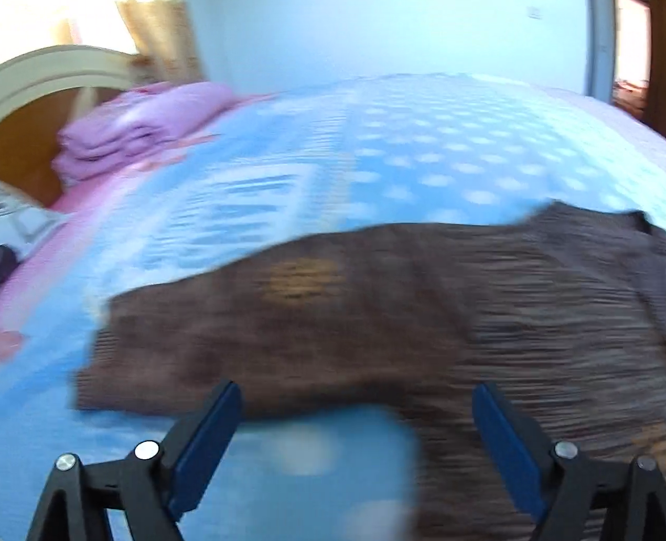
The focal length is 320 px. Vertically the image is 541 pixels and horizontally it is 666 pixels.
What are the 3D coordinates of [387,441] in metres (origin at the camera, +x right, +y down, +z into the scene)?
(0.026, 0.083, 0.139)

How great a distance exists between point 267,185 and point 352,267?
19.6 centimetres

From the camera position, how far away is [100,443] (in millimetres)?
147

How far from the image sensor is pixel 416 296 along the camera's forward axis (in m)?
0.205

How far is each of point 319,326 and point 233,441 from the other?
0.287 feet

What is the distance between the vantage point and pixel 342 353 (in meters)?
0.181

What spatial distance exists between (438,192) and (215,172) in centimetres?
32.6

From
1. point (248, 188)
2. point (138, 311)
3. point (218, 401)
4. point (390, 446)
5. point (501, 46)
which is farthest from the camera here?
point (501, 46)

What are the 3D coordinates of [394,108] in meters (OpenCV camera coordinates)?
(0.118, -0.329, 0.582)

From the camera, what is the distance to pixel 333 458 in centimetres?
13.6

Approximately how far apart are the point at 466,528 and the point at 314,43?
2.230 metres

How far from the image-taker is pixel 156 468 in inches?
2.36

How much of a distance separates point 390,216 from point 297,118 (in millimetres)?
447

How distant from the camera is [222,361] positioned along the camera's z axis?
0.186m

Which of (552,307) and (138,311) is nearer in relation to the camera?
(552,307)

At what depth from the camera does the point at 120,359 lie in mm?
196

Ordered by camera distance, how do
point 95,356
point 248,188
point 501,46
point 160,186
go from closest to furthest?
point 95,356, point 248,188, point 160,186, point 501,46

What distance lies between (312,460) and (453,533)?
0.254 ft

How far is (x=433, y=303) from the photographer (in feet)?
0.646

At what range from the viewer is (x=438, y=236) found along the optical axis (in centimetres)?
25.2

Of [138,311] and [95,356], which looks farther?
[138,311]

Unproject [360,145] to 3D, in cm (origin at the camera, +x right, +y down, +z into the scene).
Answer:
(3.7, -18.1, 43.6)
